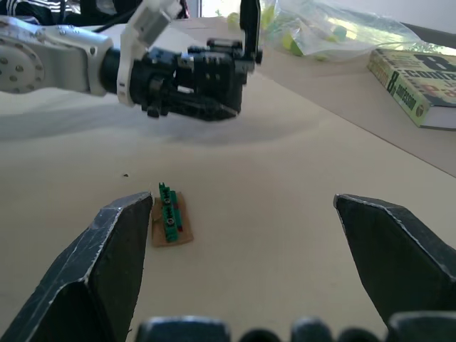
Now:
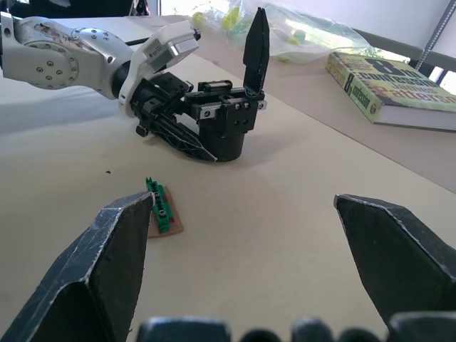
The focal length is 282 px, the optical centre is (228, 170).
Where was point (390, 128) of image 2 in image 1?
[440, 133]
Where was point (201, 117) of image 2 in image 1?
moved
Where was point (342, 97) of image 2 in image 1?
[384, 99]
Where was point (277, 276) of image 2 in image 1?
[290, 298]
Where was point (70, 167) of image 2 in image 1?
[90, 169]
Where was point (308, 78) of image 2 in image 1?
[346, 77]
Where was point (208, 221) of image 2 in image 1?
[220, 232]
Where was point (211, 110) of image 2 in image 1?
moved
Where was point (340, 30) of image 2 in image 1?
[386, 24]
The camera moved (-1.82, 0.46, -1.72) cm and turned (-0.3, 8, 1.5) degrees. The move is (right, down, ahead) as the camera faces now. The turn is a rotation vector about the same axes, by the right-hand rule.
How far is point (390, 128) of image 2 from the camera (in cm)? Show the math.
In image 1: (440, 133)
Lens distortion: small
Corrected for the turn = (440, 133) rotated by (0.3, -8, -1.5) degrees = (383, 130)
Parallax in x = 383 - 390 = -7 px, too small to triangulate
Depth ~ 41.0 cm
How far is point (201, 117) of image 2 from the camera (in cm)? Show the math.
In image 1: it moved, so can't triangulate
Depth ~ 24.5 cm
